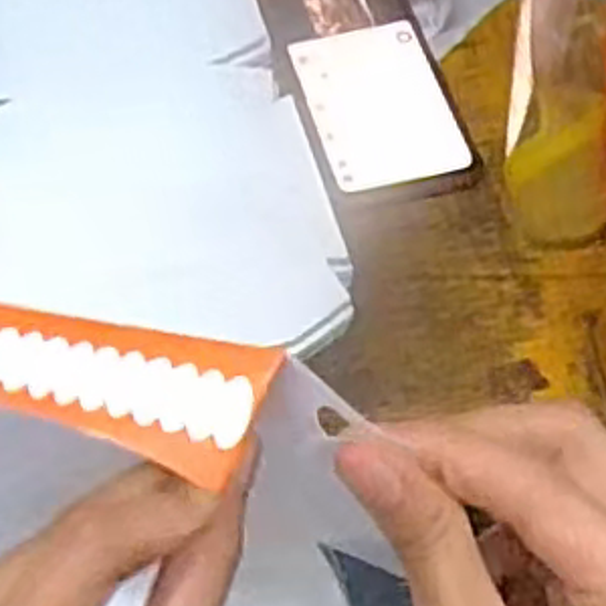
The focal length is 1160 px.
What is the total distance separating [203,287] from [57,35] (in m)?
0.192

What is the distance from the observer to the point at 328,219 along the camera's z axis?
0.572 m

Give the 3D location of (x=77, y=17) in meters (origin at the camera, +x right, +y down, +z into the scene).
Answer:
(-0.127, -0.162, 0.649)

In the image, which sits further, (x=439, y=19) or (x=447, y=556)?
(x=439, y=19)

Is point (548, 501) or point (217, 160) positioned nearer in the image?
point (548, 501)

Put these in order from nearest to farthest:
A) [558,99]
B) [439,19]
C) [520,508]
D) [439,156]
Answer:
[520,508]
[558,99]
[439,156]
[439,19]

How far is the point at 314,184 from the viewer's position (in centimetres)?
58.5

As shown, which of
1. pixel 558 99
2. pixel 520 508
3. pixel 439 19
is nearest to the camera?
pixel 520 508

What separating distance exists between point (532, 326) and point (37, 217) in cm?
24.6

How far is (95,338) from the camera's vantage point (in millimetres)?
261

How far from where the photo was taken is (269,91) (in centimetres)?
61.7

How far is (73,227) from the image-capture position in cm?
56.8

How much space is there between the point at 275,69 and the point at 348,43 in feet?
0.148

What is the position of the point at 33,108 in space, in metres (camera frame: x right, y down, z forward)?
(-0.144, -0.104, 0.610)

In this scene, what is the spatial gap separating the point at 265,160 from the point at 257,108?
3.5cm

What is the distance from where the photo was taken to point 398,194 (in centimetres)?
59.7

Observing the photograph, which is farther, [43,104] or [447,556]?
[43,104]

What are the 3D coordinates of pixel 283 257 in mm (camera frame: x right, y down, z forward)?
(-9, -22, 558)

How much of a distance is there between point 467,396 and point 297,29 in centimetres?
23.5

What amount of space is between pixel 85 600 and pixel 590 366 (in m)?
0.362

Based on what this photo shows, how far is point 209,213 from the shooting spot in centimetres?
57.5

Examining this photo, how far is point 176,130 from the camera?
60.4 cm

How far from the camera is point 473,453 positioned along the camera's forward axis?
0.258 metres
